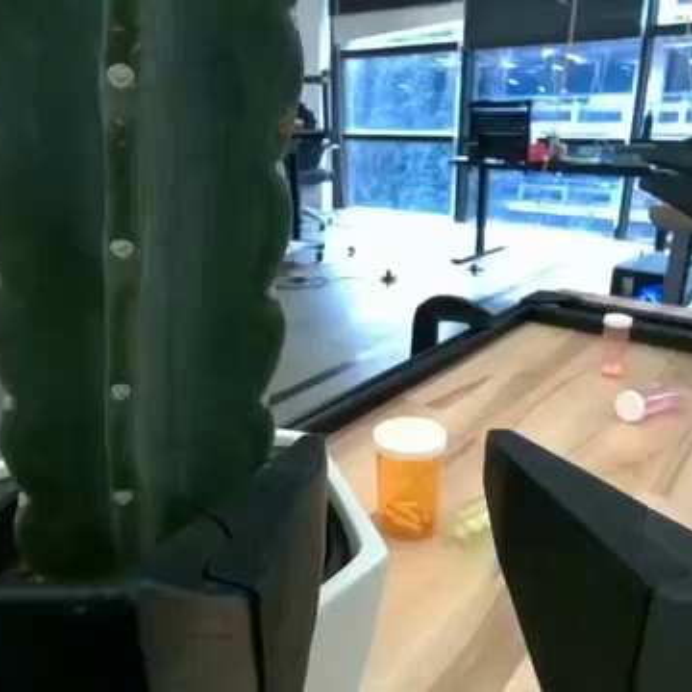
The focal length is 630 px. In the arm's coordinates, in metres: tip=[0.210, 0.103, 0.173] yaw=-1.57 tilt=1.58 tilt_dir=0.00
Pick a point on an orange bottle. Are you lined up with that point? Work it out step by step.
Orange bottle: pixel (410, 477)
Going straight down, the gripper lands: below the picture
Error right in the picture ≈ 0.029 m
Error up in the picture ≈ 0.233 m
Picture right, in the arm's axes = (cos(yaw), sin(yaw)) = (cos(-1.57), sin(-1.57)) = (0.001, -1.000)
Picture up, in the arm's axes = (-sin(yaw), cos(yaw)) = (1.000, 0.001)
Move = error right × picture right + error up × picture up = 0.029 × (0.001, -1.000) + 0.233 × (1.000, 0.001) = (0.233, -0.029) m
Target = tip + move = (0.210, 0.103) + (0.233, -0.029) = (0.443, 0.074) m
Distance to move = √(0.233² + (-0.029)²) = 0.235 m
Lined up (within 0.02 m)? 0.235 ≥ 0.02, so no
